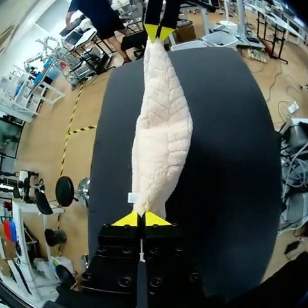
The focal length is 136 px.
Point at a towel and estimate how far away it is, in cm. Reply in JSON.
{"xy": [161, 128], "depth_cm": 13.6}
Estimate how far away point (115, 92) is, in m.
0.56
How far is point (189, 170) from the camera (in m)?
0.36
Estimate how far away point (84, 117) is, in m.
1.76
